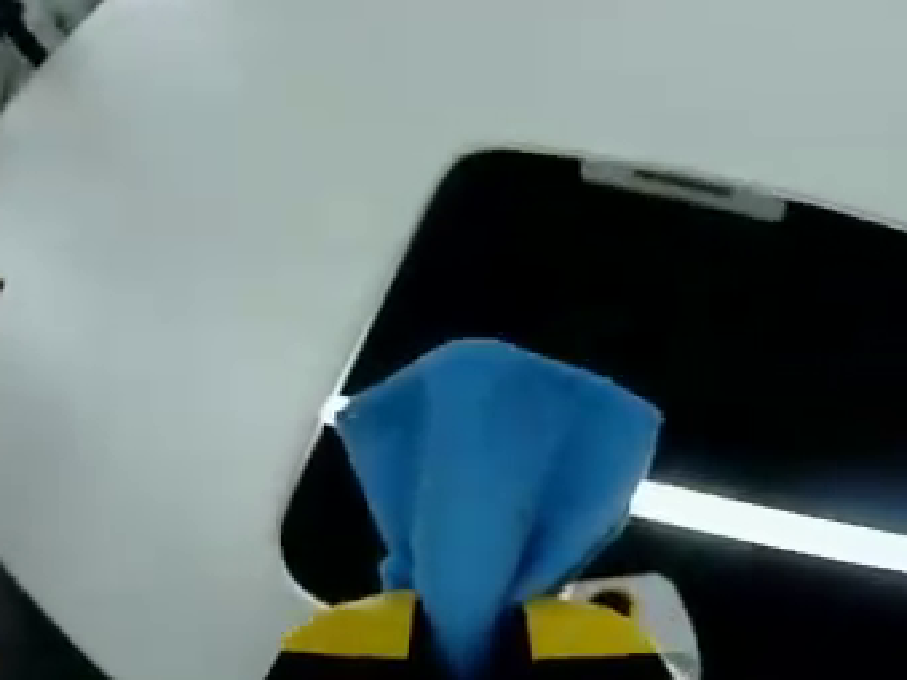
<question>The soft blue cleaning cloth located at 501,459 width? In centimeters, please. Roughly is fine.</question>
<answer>6 centimeters</answer>
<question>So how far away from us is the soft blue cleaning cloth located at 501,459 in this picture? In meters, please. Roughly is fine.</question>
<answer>0.11 meters</answer>
